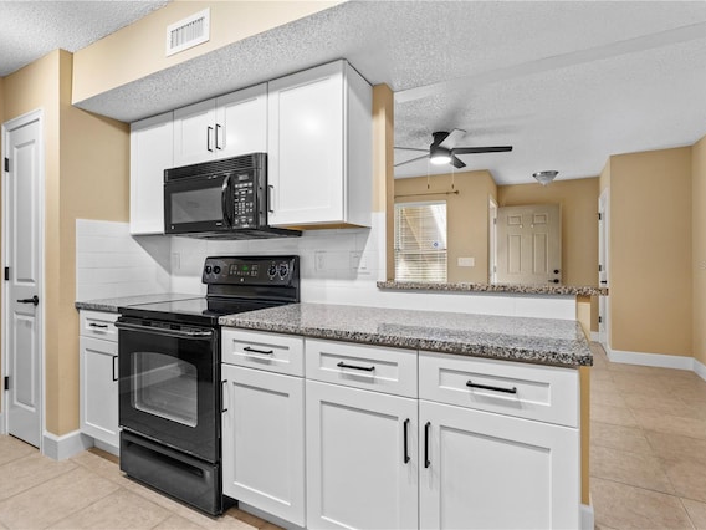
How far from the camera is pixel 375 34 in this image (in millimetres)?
1740

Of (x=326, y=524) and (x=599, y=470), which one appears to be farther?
(x=599, y=470)

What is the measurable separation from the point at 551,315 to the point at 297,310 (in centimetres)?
120

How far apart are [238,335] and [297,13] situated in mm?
1356

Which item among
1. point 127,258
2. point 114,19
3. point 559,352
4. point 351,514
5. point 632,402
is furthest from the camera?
point 632,402

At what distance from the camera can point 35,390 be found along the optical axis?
2498 millimetres

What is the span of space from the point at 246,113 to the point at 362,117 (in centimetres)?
64

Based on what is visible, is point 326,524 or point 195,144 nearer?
point 326,524

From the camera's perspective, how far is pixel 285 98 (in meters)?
2.09

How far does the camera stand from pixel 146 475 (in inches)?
80.5

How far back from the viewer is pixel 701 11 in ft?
5.20

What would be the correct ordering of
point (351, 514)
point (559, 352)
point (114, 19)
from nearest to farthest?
point (559, 352), point (351, 514), point (114, 19)

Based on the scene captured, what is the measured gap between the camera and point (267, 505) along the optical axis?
169cm

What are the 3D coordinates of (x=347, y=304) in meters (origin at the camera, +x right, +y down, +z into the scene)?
(-0.03, 0.22, 2.31)

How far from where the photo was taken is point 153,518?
1.81 metres

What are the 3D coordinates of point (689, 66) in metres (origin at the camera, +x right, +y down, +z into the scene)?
(2.13, -1.26, 2.60)

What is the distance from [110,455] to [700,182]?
5.61 metres

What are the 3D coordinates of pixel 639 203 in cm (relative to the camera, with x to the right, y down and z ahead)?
(323, -70, 461)

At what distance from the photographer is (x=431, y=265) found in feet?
20.3

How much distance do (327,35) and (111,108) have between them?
1.57 metres

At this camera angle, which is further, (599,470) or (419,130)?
(419,130)

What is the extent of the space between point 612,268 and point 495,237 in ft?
6.19

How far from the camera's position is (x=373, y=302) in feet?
7.36
